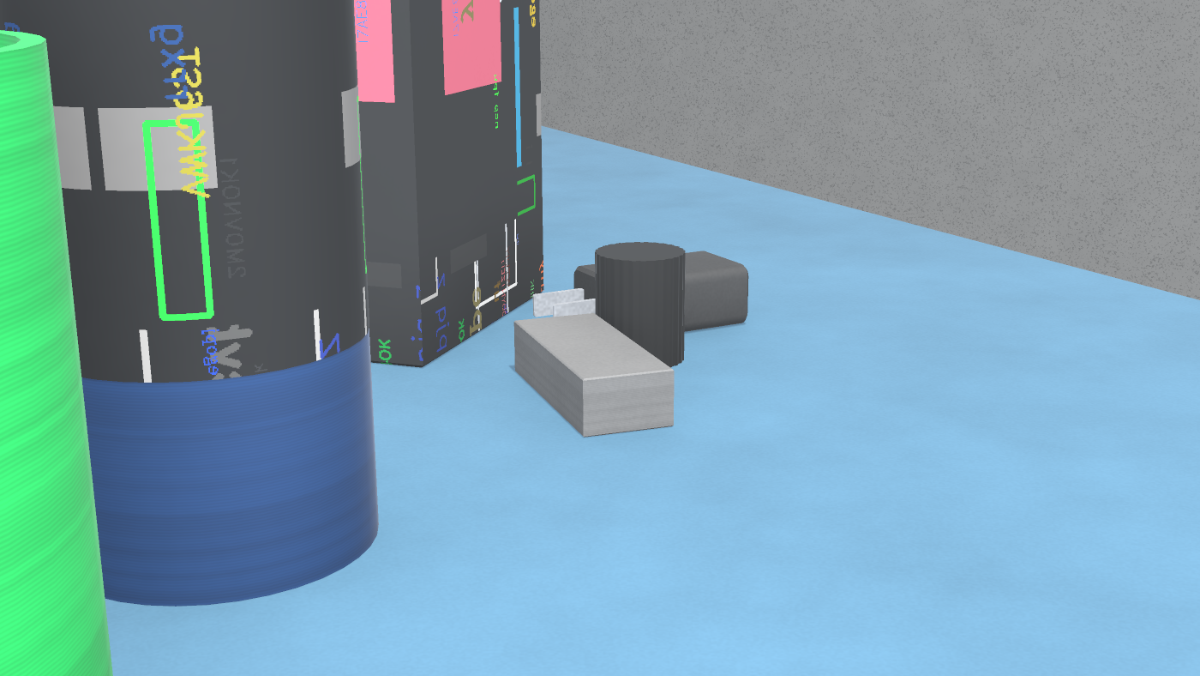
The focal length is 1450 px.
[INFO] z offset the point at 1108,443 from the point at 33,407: 6 inches
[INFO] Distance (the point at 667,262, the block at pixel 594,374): 2 inches
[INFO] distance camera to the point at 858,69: 108 inches
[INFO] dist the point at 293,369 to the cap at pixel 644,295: 6 inches
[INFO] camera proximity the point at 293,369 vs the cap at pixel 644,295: the point at 293,369
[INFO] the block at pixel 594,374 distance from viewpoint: 13 inches
